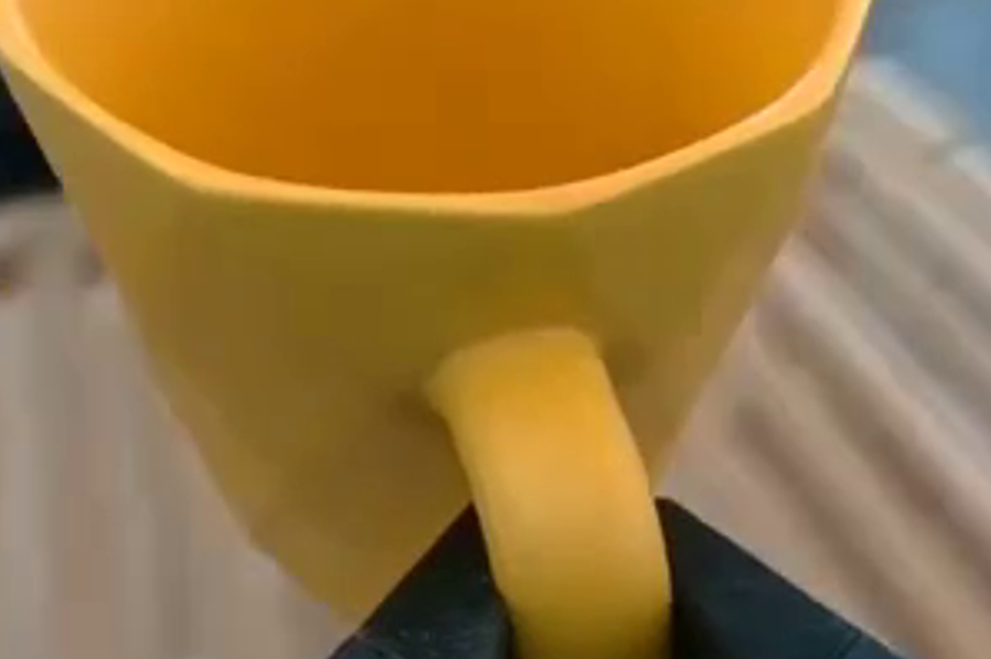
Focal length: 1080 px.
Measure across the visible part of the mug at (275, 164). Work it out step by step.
Physical size: about 7.2 cm
Edge pixels: (8, 83), (742, 307)
Size in pixels = sqrt((742 - 8)^2 + (307 - 83)^2) = 767 px
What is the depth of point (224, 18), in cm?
13.4
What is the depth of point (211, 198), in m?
0.088
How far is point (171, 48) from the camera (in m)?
0.127
